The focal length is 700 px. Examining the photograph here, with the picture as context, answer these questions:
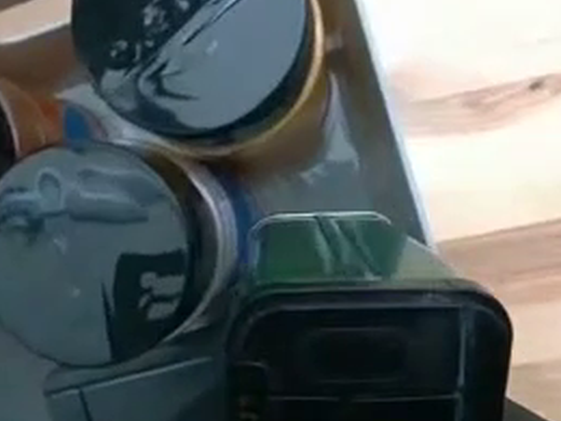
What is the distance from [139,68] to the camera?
0.133 metres

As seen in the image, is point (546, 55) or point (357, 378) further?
point (546, 55)

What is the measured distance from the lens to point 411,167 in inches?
9.46

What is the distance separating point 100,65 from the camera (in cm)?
13.3

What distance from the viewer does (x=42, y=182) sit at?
0.133 meters

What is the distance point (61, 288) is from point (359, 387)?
0.077 m

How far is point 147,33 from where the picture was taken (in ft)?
0.438

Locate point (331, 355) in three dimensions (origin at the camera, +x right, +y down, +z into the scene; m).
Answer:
(0.005, 0.016, 0.075)

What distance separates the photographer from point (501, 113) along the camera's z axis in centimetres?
23.7

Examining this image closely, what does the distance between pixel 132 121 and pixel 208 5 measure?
0.084 feet

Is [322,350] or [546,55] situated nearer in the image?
[322,350]

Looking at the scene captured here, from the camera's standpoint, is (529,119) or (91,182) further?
(529,119)

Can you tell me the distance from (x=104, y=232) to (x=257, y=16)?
0.161ft

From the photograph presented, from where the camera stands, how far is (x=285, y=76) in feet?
0.432

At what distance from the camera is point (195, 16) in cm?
13.3

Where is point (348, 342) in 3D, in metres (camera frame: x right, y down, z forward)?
(0.007, 0.014, 0.075)

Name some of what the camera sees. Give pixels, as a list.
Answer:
- pale bin (367, 89)
